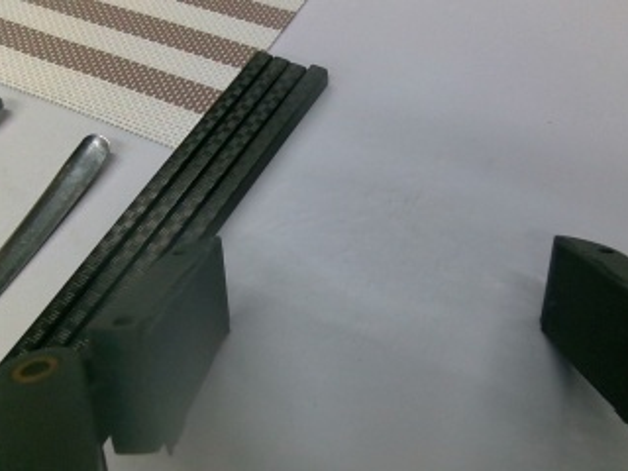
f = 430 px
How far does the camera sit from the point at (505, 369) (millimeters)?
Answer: 95 mm
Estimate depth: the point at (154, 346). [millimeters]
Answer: 65 mm
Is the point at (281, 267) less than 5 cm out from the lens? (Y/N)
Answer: N
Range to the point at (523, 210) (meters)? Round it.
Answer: 0.11 m
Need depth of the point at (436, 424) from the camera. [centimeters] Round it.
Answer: 9 cm
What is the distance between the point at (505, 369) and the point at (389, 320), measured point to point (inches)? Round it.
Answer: 1 in
